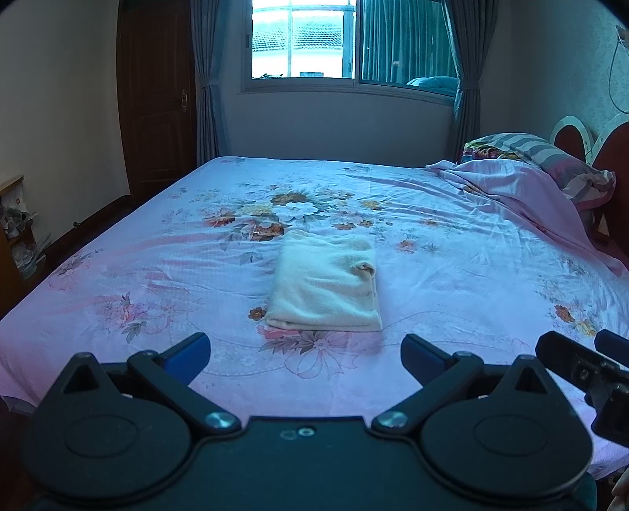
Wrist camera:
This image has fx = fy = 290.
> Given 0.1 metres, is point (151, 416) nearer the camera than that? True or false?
true
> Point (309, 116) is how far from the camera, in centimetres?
194.1 centimetres
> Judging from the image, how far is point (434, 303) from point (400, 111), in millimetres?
1844 millimetres
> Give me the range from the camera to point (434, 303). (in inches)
19.9 inches
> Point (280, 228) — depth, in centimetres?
75.4 centimetres
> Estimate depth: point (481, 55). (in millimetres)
1409 millimetres
